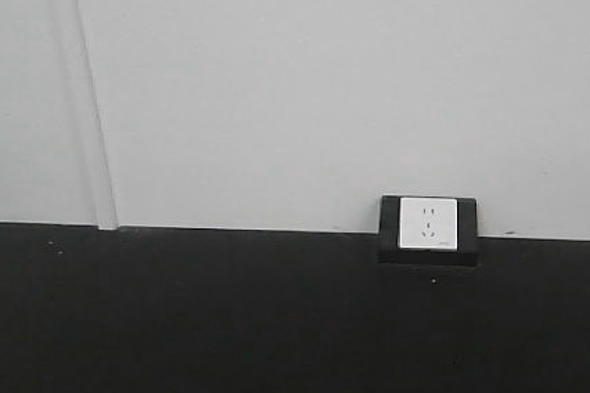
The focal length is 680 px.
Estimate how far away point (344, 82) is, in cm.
98.3
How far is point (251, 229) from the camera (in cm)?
108.4
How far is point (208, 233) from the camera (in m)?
1.078
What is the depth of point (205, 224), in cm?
108.7
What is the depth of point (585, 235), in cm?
106.1
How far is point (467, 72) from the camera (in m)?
0.963
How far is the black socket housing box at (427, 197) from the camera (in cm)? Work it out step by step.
Actual size: about 14.5 cm
Opposite edges: (380, 197), (474, 197)
Apparent size = 474 - 380 = 94 px
Depth = focal length * actual size / apparent size = 680 * 14.5 / 94 = 104.9 cm
